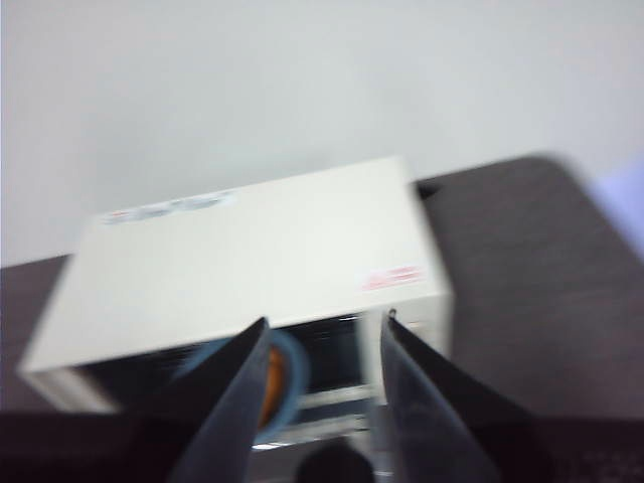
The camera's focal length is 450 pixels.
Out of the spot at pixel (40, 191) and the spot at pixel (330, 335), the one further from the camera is the spot at pixel (40, 191).
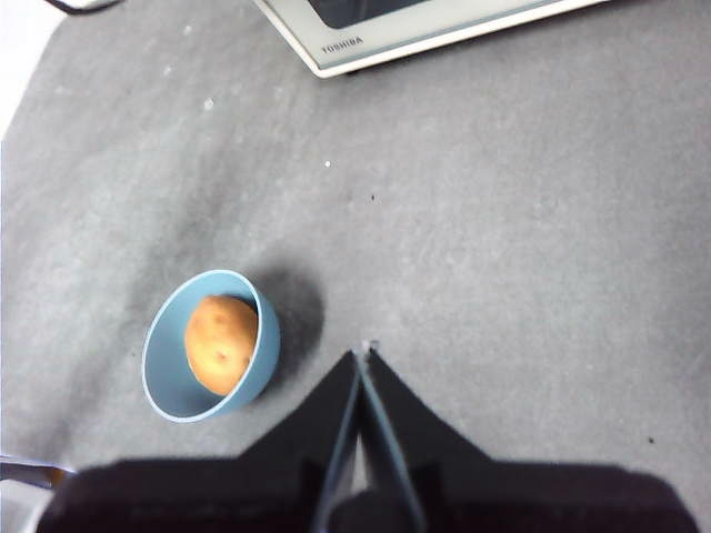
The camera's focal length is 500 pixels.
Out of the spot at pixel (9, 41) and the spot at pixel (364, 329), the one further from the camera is the spot at pixel (9, 41).
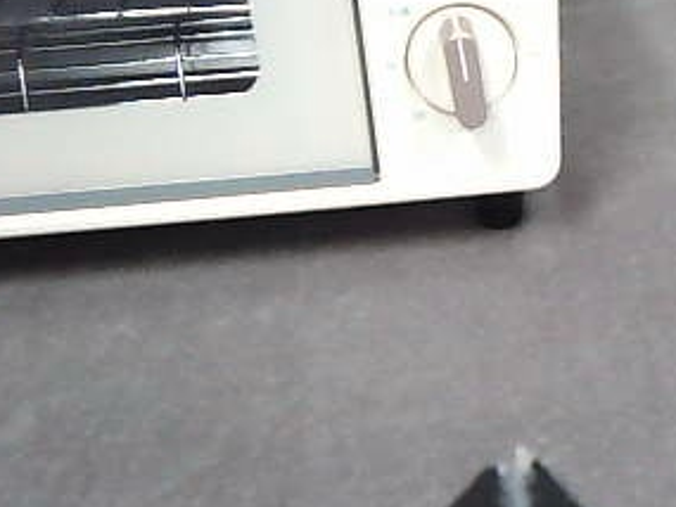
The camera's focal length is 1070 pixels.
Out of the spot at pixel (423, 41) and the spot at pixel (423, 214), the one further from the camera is the spot at pixel (423, 214).
